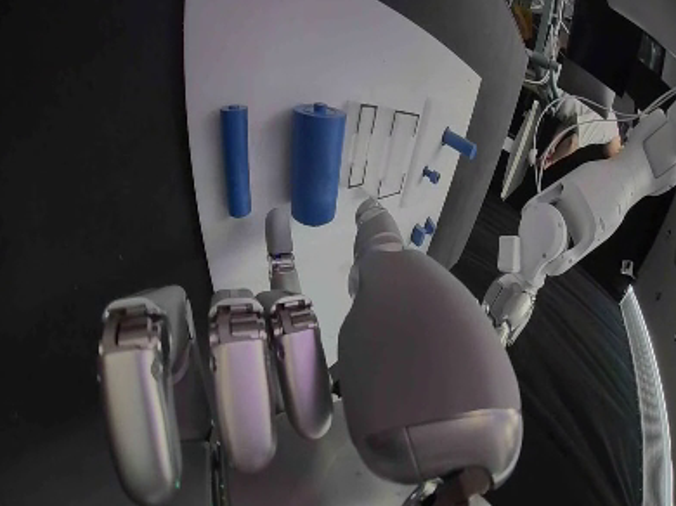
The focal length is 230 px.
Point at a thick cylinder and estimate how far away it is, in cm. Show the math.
Pixel: (316, 163)
Edges: (291, 163), (340, 165)
Span in pixels = sqrt((340 - 291)^2 + (165 - 163)^2) = 49 px
Actual span ≈ 2.9 cm
Depth = focal length * actual span / span in pixels = 230 * 2.9 / 49 = 13.6 cm
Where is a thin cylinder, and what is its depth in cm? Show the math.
Pixel: (236, 162)
Edges: (233, 106), (237, 217)
Span in pixels = sqrt((237 - 233)^2 + (217 - 106)^2) = 111 px
Actual span ≈ 5.2 cm
Depth = focal length * actual span / span in pixels = 230 * 5.2 / 111 = 10.8 cm
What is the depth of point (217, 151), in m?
0.115
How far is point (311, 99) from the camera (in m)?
0.139
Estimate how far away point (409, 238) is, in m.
0.331
